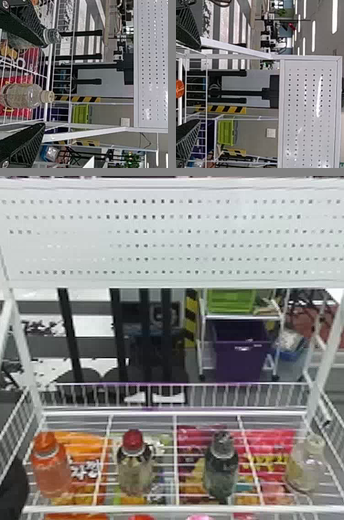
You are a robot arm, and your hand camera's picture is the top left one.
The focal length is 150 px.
The real-world width of the cream cap at pixel (48, 97) is close to 3 centimetres.
The scene depth at the cream cap at pixel (48, 97) is 37 centimetres.
